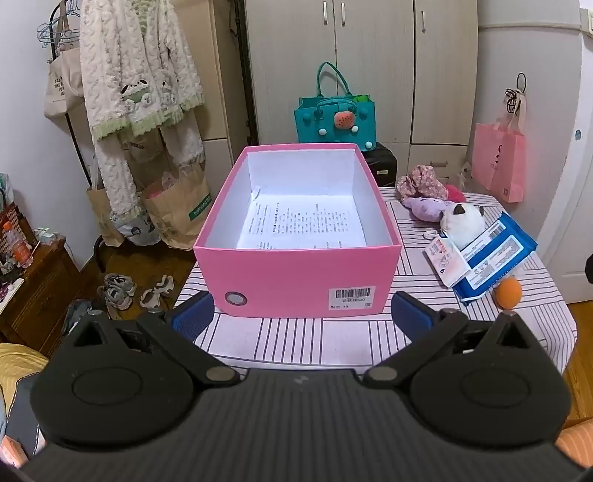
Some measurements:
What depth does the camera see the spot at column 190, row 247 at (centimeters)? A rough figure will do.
The depth is 116 centimeters.
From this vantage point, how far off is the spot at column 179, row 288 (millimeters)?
Its depth is about 1172 millimeters.
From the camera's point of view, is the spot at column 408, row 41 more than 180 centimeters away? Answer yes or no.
no
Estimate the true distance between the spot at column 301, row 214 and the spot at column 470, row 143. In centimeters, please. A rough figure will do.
115 centimeters
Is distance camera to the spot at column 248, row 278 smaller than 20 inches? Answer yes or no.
yes
